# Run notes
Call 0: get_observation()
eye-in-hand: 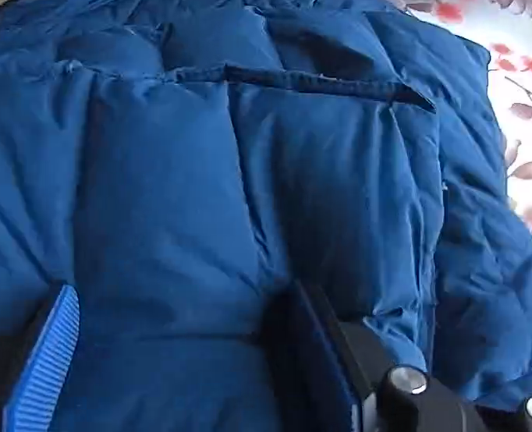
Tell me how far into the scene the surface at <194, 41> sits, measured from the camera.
roughly 19.2 centimetres
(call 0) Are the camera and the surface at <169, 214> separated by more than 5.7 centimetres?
yes
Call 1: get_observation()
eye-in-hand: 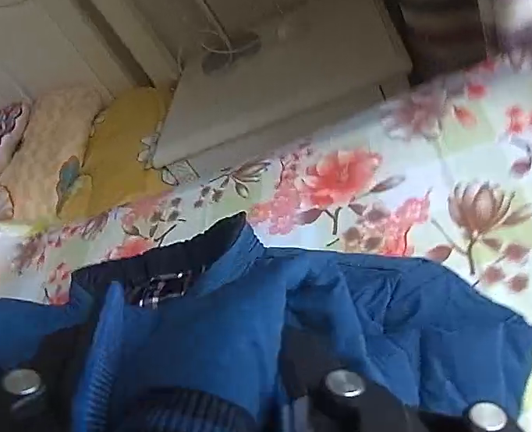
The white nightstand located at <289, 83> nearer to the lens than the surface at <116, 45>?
yes
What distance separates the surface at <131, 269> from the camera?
roughly 45.4 centimetres
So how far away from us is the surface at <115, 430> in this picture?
roughly 8.2 centimetres
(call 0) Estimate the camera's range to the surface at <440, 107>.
roughly 17.1 centimetres
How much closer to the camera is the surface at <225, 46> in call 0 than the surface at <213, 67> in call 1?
86.1 centimetres
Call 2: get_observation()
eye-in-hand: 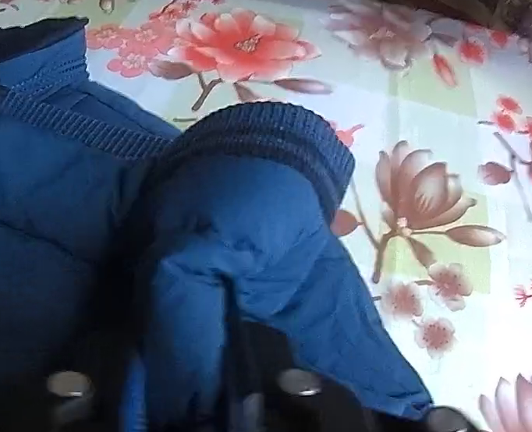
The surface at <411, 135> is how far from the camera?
roughly 24.4 centimetres
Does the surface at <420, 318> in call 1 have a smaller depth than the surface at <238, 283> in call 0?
no
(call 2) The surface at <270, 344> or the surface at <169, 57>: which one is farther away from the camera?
the surface at <169, 57>
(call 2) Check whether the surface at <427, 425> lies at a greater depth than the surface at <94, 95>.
no
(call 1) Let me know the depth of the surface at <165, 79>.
roughly 116.4 centimetres
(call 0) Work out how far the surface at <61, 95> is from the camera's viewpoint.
roughly 13.7 centimetres
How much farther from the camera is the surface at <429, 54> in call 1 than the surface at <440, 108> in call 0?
61.6 centimetres
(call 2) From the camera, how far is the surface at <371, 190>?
roughly 22.1 centimetres
